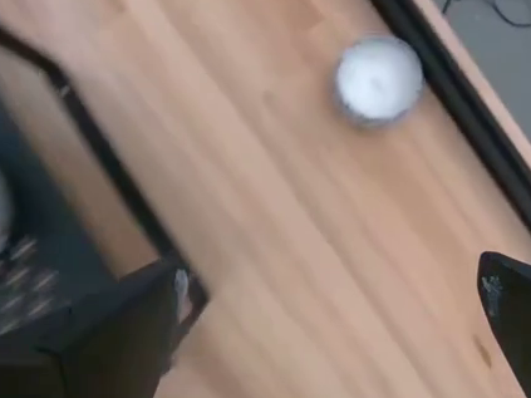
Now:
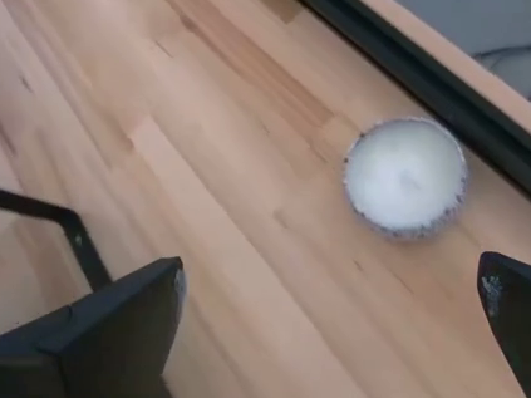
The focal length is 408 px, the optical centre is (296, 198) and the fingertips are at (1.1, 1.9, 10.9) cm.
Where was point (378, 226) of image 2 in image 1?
[355, 115]
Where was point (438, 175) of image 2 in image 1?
[400, 86]
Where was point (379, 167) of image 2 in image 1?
[358, 71]
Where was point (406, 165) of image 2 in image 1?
[377, 74]
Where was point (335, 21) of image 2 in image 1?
out of view
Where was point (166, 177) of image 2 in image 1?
[161, 45]
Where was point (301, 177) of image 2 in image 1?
[289, 66]
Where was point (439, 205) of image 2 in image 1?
[398, 107]
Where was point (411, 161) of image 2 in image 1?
[382, 72]
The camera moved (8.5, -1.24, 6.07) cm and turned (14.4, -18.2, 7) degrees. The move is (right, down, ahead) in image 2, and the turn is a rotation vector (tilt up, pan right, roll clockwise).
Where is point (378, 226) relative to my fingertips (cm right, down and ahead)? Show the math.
Match in image 1: (355, 115)
Lens distortion: small
Without the rotation = (355, 115) rotated by (-14.4, 18.2, -7) degrees = (491, 201)
Disparity in x = 491 - 378 = 113 px
Pixels from centre = 491 - 296 = 195 px
Depth = (focal length · move right - pixels from centre · move ahead) / disparity = (408 · 8.5 - 195 · 6.07) / 113 = (3468 - 1183.65) / 113 = 2284.35 / 113 = 20.2 cm
Right of the camera = (x - centre x) · depth / focal length = (378 - 296) · 20.2 / 408 = 4.1 cm
Down from the camera = (y - centre y) · depth / focal length = (226 - 198) · 20.2 / 408 = 1.4 cm
Offset = (right, down, depth) - fingertips = (4.1, 1.4, 20.2) - (1.1, 1.9, 10.9) = (3.0, -0.5, 9.3) cm
Would the fingertips close on that exact spot? no
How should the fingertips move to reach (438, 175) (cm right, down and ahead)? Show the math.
Match in image 1: (400, 86)
Lens distortion: small
Without the rotation = (400, 86) rotated by (-14.4, 18.2, -7) degrees = (537, 163)
Disparity in x = 537 - 438 = 99 px
Pixels from centre = 537 - 296 = 241 px
Depth = (focal length · move right - pixels from centre · move ahead) / disparity = (408 · 8.5 - 241 · 6.07) / 99 = (3468 - 1462.87) / 99 = 2005.13 / 99 = 20.3 cm
Right of the camera = (x - centre x) · depth / focal length = (438 - 296) · 20.3 / 408 = 7.1 cm
Down from the camera = (y - centre y) · depth / focal length = (175 - 198) · 20.3 / 408 = -1.1 cm
Offset = (right, down, depth) - fingertips = (7.1, -1.1, 20.3) - (1.1, 1.9, 10.9) = (6.0, -3.0, 9.4) cm
Would the fingertips close on that exact spot? no
